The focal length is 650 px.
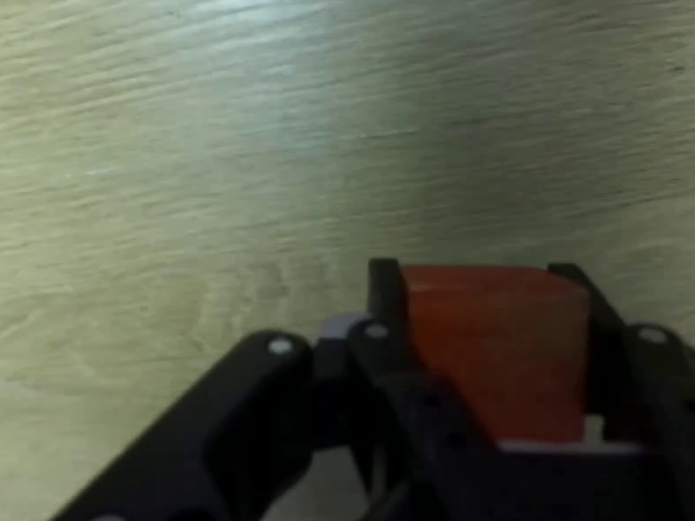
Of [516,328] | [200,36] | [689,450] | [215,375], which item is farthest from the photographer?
[200,36]

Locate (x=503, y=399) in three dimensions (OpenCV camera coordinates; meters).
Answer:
(0.033, 0.030, 0.140)

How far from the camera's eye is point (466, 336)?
0.458 ft

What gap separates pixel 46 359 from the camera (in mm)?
224

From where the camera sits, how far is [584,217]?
225 mm

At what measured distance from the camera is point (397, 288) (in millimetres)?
148

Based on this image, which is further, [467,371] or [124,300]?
[124,300]

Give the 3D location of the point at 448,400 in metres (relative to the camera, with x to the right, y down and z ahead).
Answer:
(0.015, 0.021, 0.098)

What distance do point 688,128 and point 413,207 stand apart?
9.8cm

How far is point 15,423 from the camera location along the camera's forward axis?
227 millimetres

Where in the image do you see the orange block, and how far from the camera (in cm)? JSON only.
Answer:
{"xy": [499, 357], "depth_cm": 13.9}

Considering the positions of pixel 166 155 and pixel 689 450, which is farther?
pixel 166 155

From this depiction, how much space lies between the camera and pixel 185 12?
0.692ft

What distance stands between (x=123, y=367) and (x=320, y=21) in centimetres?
13.6

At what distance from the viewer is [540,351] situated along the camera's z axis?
0.14 m

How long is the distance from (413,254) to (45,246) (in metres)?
0.12

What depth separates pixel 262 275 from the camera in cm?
22.2

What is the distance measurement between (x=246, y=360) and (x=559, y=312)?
6.7 centimetres
